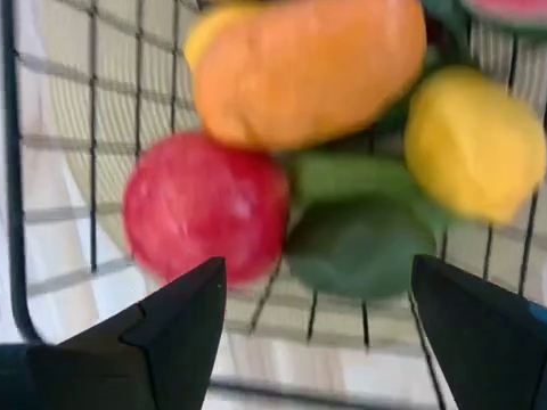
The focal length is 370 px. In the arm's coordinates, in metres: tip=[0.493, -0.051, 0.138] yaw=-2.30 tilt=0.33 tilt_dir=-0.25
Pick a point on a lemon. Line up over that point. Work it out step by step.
Lemon: at (475, 132)
Where the gripper would land: (328, 245)
Gap right in the picture ~ 0.059 m
Gap up in the picture ~ 0.047 m
Picture right, in the arm's axes = (cos(yaw), sin(yaw)) = (cos(-2.30), sin(-2.30)) = (-0.666, -0.746)
Picture up, in the arm's axes = (-sin(yaw), cos(yaw)) = (0.746, -0.666)
Move = gap right * picture right + gap up * picture up = 0.059 * (-0.666, -0.746) + 0.047 * (0.746, -0.666) = (-0.004, -0.075) m
New position = tip + move = (0.493, -0.051) + (-0.004, -0.075) = (0.489, -0.126) m
Length of the move = sqrt((-0.004)**2 + (-0.075)**2) = 0.075 m
Already lined up (within 0.02 m)? 0.075 >= 0.02, so no
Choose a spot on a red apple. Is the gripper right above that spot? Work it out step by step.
Red apple: at (206, 191)
Where the gripper would land: (328, 245)
Gap right in the picture ~ -0.049 m
Gap up in the picture ~ 0.023 m
Picture right, in the arm's axes = (cos(yaw), sin(yaw)) = (cos(-2.30), sin(-2.30)) = (-0.666, -0.746)
Picture up, in the arm's axes = (-sin(yaw), cos(yaw)) = (0.746, -0.666)
Move = gap right * picture right + gap up * picture up = -0.049 * (-0.666, -0.746) + 0.023 * (0.746, -0.666) = (0.050, 0.021) m
New position = tip + move = (0.493, -0.051) + (0.050, 0.021) = (0.543, -0.030) m
Length of the move = sqrt(0.050**2 + 0.021**2) = 0.054 m
Lined up (within 0.02 m)? 0.054 >= 0.02, so no
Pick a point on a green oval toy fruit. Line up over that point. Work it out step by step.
Green oval toy fruit: at (358, 238)
Where the gripper would land: (328, 245)
Gap right in the picture ~ 0.014 m
Gap up in the picture ~ 0.003 m
Picture right, in the arm's axes = (cos(yaw), sin(yaw)) = (cos(-2.30), sin(-2.30)) = (-0.666, -0.746)
Picture up, in the arm's axes = (-sin(yaw), cos(yaw)) = (0.746, -0.666)
Move = gap right * picture right + gap up * picture up = 0.014 * (-0.666, -0.746) + 0.003 * (0.746, -0.666) = (-0.007, -0.012) m
New position = tip + move = (0.493, -0.051) + (-0.007, -0.012) = (0.486, -0.063) m
Length of the move = sqrt((-0.007)**2 + (-0.012)**2) = 0.014 m
Already lined up (within 0.02 m)? 0.014 < 0.02, so yes
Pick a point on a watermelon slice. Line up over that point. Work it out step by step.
Watermelon slice: at (533, 17)
Where the gripper would land: (328, 245)
Gap right in the picture ~ 0.073 m
Gap up in the picture ~ 0.085 m
Picture right, in the arm's axes = (cos(yaw), sin(yaw)) = (cos(-2.30), sin(-2.30)) = (-0.666, -0.746)
Picture up, in the arm's axes = (-sin(yaw), cos(yaw)) = (0.746, -0.666)
Move = gap right * picture right + gap up * picture up = 0.073 * (-0.666, -0.746) + 0.085 * (0.746, -0.666) = (0.015, -0.111) m
New position = tip + move = (0.493, -0.051) + (0.015, -0.111) = (0.508, -0.162) m
Length of the move = sqrt(0.015**2 + (-0.111)**2) = 0.112 m
Already lined up (within 0.02 m)? 0.112 >= 0.02, so no
